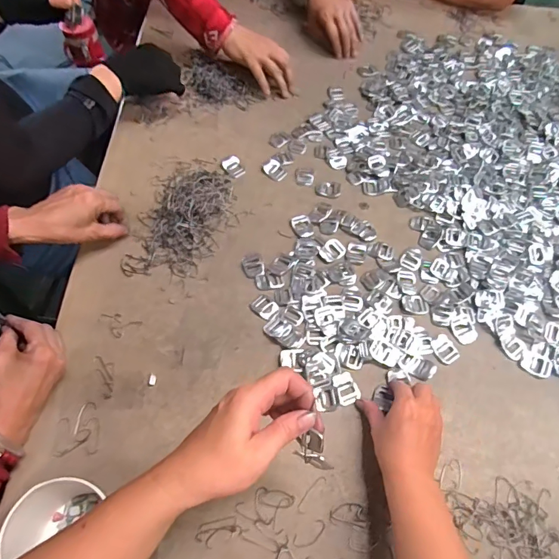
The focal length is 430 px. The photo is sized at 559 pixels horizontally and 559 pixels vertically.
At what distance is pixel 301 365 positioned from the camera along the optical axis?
1.779 feet

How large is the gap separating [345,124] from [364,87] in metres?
0.117

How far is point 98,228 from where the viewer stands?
60.5 centimetres

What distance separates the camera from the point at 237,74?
830mm

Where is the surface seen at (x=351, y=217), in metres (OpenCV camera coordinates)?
(0.111, -0.093, 0.664)

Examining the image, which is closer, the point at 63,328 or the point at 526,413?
the point at 526,413

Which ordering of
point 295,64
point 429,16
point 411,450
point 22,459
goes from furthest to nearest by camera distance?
point 429,16, point 295,64, point 22,459, point 411,450

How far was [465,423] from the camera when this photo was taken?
19.57 inches

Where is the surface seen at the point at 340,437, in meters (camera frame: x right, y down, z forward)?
(0.072, 0.186, 0.490)

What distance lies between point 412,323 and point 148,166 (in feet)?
1.541

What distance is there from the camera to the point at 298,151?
2.448ft

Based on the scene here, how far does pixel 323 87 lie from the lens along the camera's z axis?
0.833m

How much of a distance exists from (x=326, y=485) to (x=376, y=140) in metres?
0.569

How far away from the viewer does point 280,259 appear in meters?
0.624

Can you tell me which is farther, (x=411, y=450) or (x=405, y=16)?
(x=405, y=16)

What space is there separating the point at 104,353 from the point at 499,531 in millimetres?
505

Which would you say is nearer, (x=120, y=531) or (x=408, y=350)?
(x=120, y=531)

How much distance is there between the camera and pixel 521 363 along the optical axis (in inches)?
21.25

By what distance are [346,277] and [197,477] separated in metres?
0.381

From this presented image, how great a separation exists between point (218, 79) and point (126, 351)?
0.520 m

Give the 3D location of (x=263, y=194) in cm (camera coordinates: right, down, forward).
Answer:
(-2.3, -13.0, 69.3)

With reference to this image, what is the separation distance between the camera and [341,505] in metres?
0.450

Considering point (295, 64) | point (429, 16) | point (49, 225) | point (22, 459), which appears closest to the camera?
point (22, 459)
